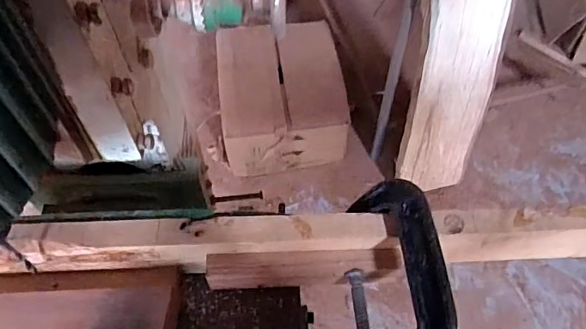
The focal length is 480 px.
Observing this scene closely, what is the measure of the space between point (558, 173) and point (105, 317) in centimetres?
157.2

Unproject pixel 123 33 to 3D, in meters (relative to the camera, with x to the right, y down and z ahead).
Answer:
(-0.144, -0.111, 0.427)

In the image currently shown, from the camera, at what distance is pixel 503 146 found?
65.67 inches

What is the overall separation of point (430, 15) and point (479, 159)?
69.2 cm

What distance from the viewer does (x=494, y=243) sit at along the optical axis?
0.498m

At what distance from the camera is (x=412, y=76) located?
1284 millimetres

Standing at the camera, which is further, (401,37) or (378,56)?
(378,56)

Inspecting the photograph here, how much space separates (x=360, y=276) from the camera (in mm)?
484

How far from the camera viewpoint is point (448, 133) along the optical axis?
55.66 inches

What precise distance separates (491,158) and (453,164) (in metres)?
0.235

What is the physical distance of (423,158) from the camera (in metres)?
1.443

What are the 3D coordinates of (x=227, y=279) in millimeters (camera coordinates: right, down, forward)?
(-67, 120, 496)

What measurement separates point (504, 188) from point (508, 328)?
47.1cm

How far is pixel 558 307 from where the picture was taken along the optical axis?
1337 millimetres

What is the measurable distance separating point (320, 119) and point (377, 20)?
2.767ft

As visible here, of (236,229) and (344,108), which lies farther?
(344,108)

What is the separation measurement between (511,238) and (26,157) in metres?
0.437

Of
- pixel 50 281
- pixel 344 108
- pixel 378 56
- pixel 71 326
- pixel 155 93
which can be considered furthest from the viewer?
pixel 378 56

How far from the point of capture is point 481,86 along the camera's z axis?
1.313 meters

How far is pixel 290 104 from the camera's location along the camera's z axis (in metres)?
1.506

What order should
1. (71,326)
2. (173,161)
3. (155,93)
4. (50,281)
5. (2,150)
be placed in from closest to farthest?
(2,150) < (71,326) < (50,281) < (155,93) < (173,161)

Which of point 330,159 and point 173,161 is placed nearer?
point 173,161

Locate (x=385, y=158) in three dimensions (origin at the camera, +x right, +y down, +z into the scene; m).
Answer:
(0.305, -0.017, 1.564)
